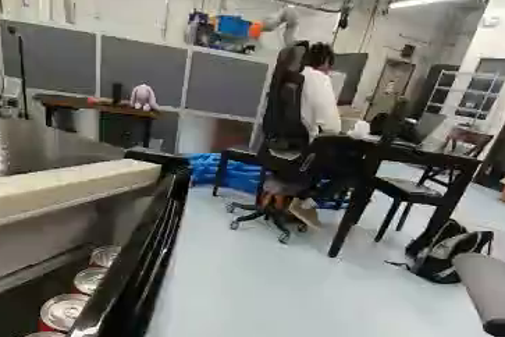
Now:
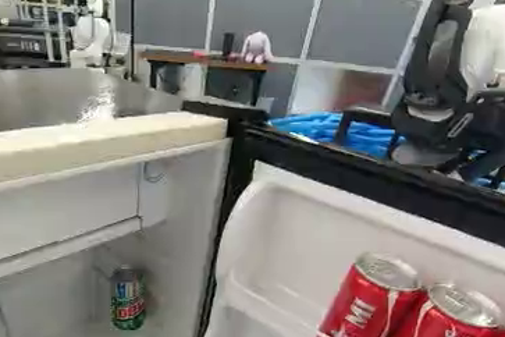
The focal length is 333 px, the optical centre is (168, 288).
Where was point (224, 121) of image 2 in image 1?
[158, 166]
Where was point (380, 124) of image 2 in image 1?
[250, 162]
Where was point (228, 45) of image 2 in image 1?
[117, 93]
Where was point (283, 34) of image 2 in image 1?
[163, 86]
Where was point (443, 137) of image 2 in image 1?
[296, 171]
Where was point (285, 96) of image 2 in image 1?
[172, 139]
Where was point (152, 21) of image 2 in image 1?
[42, 68]
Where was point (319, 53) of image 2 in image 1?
[194, 104]
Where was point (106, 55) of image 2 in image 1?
out of view
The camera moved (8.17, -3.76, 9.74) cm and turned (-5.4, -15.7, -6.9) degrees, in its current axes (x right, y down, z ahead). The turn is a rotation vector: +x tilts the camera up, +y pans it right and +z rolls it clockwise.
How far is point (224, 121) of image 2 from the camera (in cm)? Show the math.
Match in image 1: (158, 166)
Lens distortion: small
Corrected for the turn = (158, 166) rotated by (5.4, 15.7, 6.9) degrees = (271, 129)
Parallax in x = 271 - 224 = 47 px
Pixels from centre = 271 - 168 = 103 px
Depth = (focal length * move right - pixels from centre * move ahead) / parallax = (333 * 8.17 - 103 * 9.74) / 47 = (2720.61 - 1003.22) / 47 = 1717.39 / 47 = 36.5 cm
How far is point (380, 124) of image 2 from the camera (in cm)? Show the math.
Match in image 1: (250, 162)
Lens distortion: small
Corrected for the turn = (250, 162) rotated by (5.4, 15.7, 6.9) degrees = (383, 125)
Parallax in x = 383 - 380 = 3 px, too small to triangulate
Depth ≈ 261.6 cm
